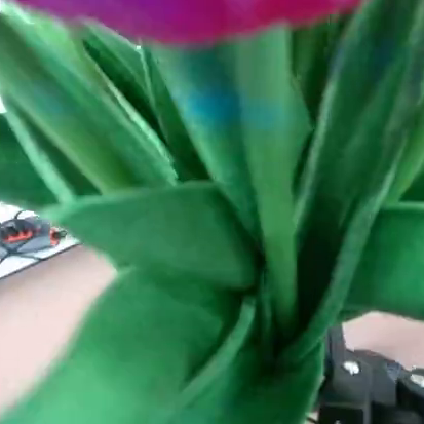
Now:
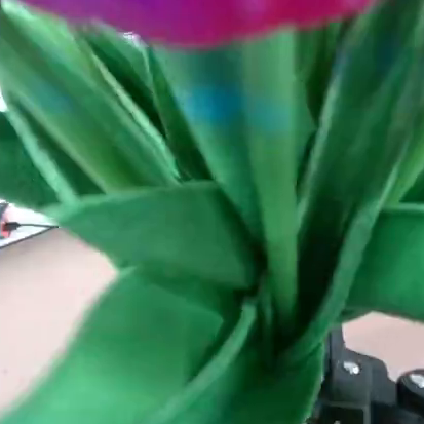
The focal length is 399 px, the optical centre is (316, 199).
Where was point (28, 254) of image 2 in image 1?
[75, 262]
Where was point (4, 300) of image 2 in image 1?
[57, 308]
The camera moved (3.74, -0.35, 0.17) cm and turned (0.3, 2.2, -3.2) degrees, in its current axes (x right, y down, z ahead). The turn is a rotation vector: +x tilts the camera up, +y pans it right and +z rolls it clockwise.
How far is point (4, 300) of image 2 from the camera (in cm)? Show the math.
Match in image 1: (57, 308)
Lens distortion: small
Corrected for the turn = (57, 308) rotated by (-0.3, -2.2, 3.2) degrees = (28, 298)
Disparity in x = 28 - 4 = 24 px
Pixels from centre = 28 - 316 = -288 px
Depth = (focal length · move right - pixels from centre · move ahead) / disparity = (399 · 3.74 - (-288) · 0.17) / 24 = (1492.26 - (-48.96)) / 24 = 1541.22 / 24 = 64.2 cm
